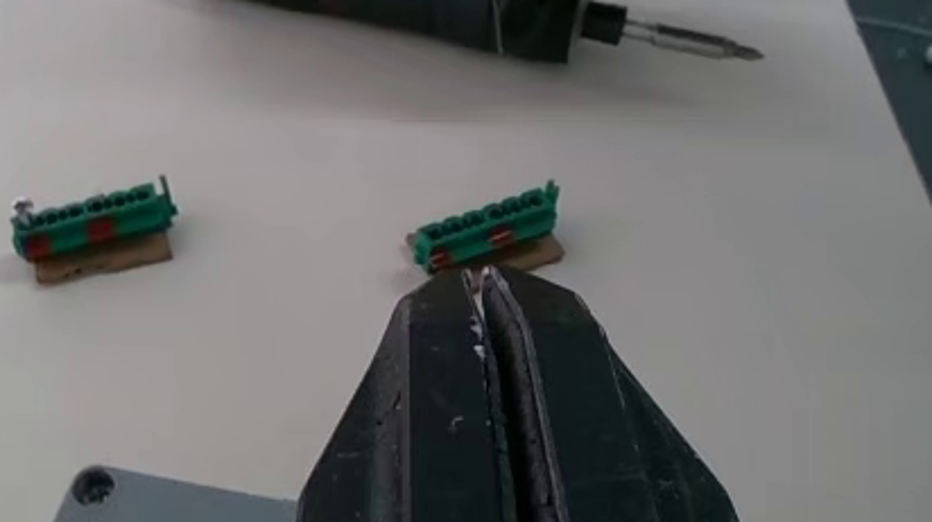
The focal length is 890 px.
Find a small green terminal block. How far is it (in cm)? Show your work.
Position in the image: (453, 240)
Endpoints: (415, 255), (554, 207)
Apparent size = √((554 − 415)² + (255 − 207)²) = 147 px
Real size ≈ 4.5 cm
Distance from the camera = focal length × real size ÷ apparent size = 890 × 4.5 ÷ 147 = 27.2 cm
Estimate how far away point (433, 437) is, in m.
0.066
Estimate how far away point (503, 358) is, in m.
0.076
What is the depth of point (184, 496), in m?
0.159
